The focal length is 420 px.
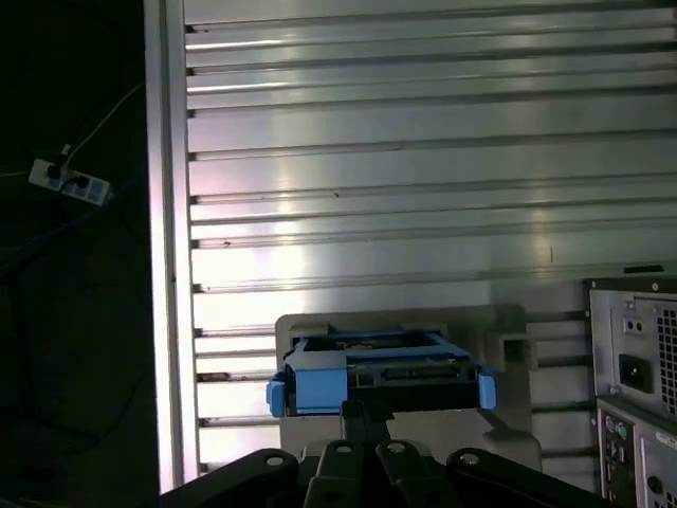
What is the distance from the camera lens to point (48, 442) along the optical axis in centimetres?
119.1

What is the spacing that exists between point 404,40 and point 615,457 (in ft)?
1.299

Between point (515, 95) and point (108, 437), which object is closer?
point (515, 95)

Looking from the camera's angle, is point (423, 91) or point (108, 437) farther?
point (108, 437)

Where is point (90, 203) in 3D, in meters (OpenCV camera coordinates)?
(-0.712, -0.163, 1.202)

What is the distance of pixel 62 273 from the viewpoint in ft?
3.929

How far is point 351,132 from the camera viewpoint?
0.378 m

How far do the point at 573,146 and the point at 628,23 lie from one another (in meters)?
0.124

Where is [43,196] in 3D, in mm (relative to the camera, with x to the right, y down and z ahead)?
(-852, -186, 1206)

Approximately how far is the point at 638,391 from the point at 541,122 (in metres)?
0.237

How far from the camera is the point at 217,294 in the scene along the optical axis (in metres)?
0.376

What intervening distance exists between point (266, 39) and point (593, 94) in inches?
11.91

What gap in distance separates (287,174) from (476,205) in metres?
0.172

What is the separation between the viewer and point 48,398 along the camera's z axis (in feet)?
3.909

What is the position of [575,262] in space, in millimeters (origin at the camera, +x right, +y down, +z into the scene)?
(212, 2, 369)

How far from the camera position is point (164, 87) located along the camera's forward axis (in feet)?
1.253

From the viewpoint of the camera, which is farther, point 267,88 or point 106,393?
point 106,393

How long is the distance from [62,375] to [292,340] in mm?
1174

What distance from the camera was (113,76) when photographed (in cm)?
122.1

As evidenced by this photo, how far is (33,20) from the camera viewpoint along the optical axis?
1.237 m

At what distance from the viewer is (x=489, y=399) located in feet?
0.670
